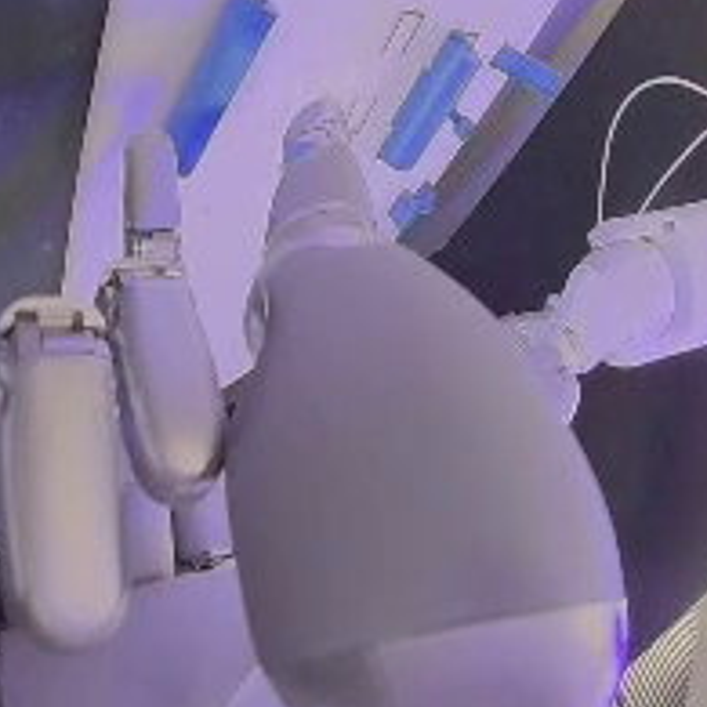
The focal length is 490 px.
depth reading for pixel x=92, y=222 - 14 centimetres
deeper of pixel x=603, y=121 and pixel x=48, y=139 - pixel x=603, y=121
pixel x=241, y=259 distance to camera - 25 centimetres
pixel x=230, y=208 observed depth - 21 centimetres
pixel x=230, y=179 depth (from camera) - 19 centimetres
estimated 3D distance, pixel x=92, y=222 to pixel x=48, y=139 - 4 centimetres
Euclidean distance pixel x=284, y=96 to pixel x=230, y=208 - 5 centimetres
